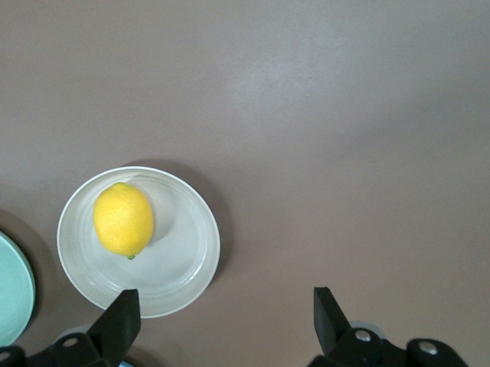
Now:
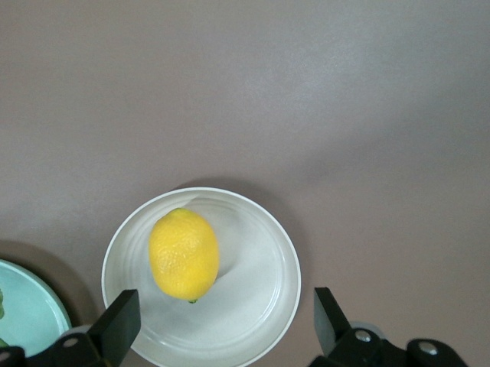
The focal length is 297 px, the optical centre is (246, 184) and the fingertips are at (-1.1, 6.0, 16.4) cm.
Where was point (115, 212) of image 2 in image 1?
[71, 183]
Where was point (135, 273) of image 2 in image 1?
[87, 234]
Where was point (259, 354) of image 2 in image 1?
[185, 303]
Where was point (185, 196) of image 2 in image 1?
[128, 173]
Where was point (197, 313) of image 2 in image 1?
[137, 268]
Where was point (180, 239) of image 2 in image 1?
[116, 206]
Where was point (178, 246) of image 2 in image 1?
[114, 212]
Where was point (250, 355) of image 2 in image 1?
[179, 304]
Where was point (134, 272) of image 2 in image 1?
[86, 233]
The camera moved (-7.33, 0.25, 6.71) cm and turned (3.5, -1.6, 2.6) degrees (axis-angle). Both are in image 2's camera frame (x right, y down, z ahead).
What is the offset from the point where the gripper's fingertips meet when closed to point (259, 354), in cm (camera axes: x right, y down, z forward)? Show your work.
Same point in image 1: (185, 303)
Lens distortion: small
Corrected for the turn = (185, 303) rotated by (-3.5, 1.6, -2.6) degrees = (198, 326)
Shift in x = 198 − 259 = -61 px
Pixels from centre = 198 − 246 = -48 px
Depth = (focal length × move right − pixels from centre × move ahead) / shift = (297 × (-7.33) − (-48) × 6.71) / (-61) = (-2177.01 − (-322.08)) / (-61) = -1854.93 / (-61) = 30.4 cm
Right of the camera = (x − centre x) × depth / focal length = (259 − 246) × 30.4 / 297 = 1.3 cm
Down from the camera = (y − centre y) × depth / focal length = (354 − 184) × 30.4 / 297 = 17.4 cm
Offset = (right, down, depth) − fingertips = (1.3, 17.4, 30.4) − (-1.1, 6.0, 16.4) = (2.4, 11.4, 14.0) cm
Between the fingers? no
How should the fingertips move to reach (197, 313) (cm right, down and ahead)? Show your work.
Same point in image 1: (137, 268)
Lens distortion: small
Corrected for the turn = (137, 268) rotated by (-3.5, 1.6, -2.6) degrees = (149, 292)
Shift in x = 149 − 197 = -48 px
Pixels from centre = 149 − 246 = -97 px
Depth = (focal length × move right − pixels from centre × move ahead) / shift = (297 × (-7.33) − (-97) × 6.71) / (-48) = (-2177.01 − (-650.87)) / (-48) = -1526.14 / (-48) = 31.8 cm
Right of the camera = (x − centre x) × depth / focal length = (197 − 246) × 31.8 / 297 = -5.2 cm
Down from the camera = (y − centre y) × depth / focal length = (313 − 184) × 31.8 / 297 = 13.8 cm
Offset = (right, down, depth) − fingertips = (-5.2, 13.8, 31.8) − (-1.1, 6.0, 16.4) = (-4.1, 7.8, 15.4) cm
Between the fingers? no
